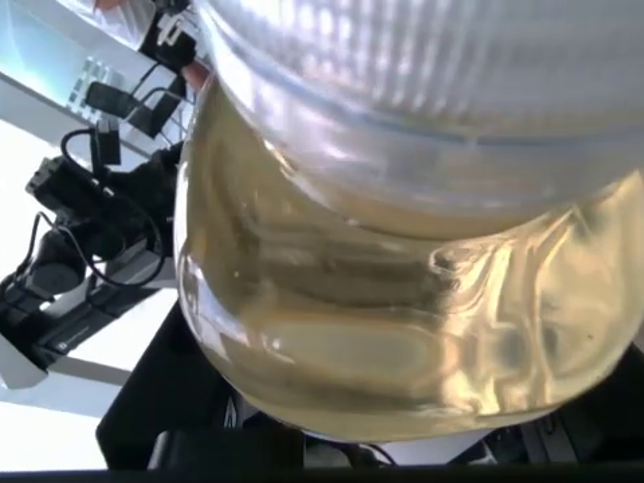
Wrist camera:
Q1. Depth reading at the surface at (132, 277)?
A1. Approx. 56.7 cm.

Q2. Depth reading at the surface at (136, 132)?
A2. Approx. 418.3 cm.

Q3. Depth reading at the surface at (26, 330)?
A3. Approx. 58.8 cm.

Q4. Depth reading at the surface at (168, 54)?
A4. Approx. 344.7 cm.

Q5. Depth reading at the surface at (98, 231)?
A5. Approx. 53.0 cm.

